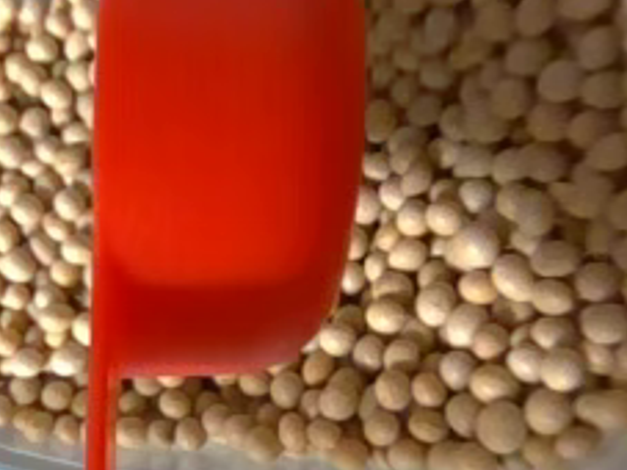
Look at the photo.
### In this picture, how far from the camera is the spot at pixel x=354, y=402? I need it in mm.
151

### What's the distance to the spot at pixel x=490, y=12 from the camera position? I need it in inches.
5.7

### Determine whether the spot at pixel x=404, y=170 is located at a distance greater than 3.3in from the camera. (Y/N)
Y.

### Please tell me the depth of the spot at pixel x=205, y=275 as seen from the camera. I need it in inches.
3.9

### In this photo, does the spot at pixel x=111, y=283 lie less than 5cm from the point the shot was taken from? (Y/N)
N.

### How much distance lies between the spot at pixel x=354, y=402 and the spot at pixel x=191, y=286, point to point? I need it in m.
0.059

